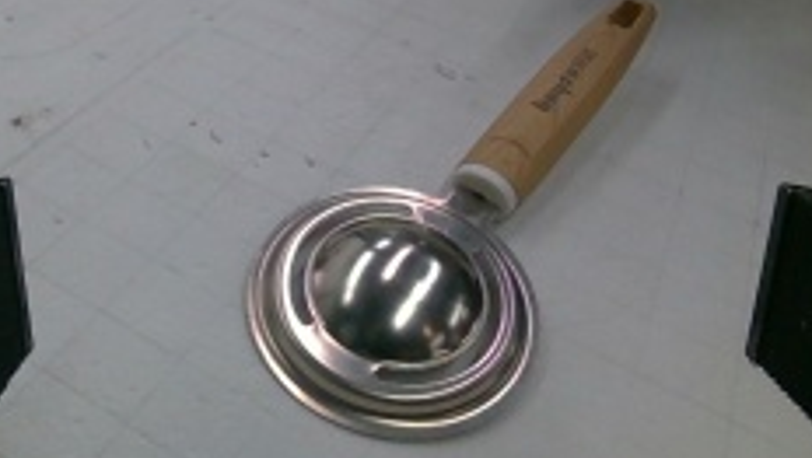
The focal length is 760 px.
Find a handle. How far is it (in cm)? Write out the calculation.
Position in the image: (509, 159)
Edge pixels: (532, 77), (585, 122)
Size in pixels = sqrt((585 - 532)^2 + (122 - 77)^2) = 70 px
Physical size ≈ 2.2 cm
Distance from the camera = focal length * physical size / size in pixels = 760 * 2.2 / 70 = 23.9 cm
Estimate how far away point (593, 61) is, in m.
0.25
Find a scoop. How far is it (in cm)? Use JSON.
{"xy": [390, 302], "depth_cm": 19.2}
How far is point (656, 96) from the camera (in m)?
0.29
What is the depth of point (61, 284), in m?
0.19
